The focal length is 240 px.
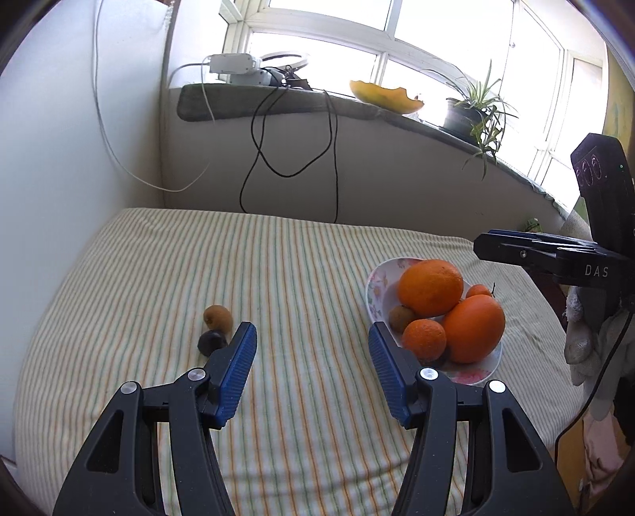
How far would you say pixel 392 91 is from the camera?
396mm

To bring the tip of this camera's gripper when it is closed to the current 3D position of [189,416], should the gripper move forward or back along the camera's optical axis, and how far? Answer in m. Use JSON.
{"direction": "back", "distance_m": 0.078}

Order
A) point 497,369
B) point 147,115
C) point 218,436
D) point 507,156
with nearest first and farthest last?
point 218,436, point 497,369, point 147,115, point 507,156

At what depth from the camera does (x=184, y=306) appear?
0.211 meters

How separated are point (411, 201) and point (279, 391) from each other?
56.3cm

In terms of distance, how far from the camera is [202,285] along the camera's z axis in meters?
0.236

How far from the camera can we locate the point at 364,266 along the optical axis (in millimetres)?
312

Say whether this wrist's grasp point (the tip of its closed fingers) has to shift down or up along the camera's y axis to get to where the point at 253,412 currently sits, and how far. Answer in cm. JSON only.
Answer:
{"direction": "down", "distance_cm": 7.7}

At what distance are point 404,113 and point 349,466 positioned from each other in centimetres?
62.5

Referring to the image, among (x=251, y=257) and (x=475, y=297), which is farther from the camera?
(x=251, y=257)

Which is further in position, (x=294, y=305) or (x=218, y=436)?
(x=294, y=305)

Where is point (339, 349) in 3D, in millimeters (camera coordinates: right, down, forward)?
(24, 80, 214)

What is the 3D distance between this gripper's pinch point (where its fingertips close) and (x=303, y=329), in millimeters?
97

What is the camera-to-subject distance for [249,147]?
448 millimetres

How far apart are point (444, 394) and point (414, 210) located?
2.014ft

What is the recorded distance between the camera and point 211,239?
29.3 centimetres

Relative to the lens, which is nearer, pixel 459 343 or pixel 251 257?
pixel 459 343

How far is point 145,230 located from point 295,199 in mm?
342

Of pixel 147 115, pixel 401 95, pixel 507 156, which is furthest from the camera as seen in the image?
pixel 507 156

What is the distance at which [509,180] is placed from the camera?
1.811 feet

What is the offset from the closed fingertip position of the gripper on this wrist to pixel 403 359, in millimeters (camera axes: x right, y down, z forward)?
(35, 3, -47)

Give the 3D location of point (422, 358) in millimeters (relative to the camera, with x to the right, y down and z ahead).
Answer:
(87, 77, 170)

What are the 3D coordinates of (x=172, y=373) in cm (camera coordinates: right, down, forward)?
(-11.4, 9.0, 15.8)

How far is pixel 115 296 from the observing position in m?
0.193

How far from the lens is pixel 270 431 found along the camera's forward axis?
0.143 metres

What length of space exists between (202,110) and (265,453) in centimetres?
53.5

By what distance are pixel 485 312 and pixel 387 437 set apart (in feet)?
0.460
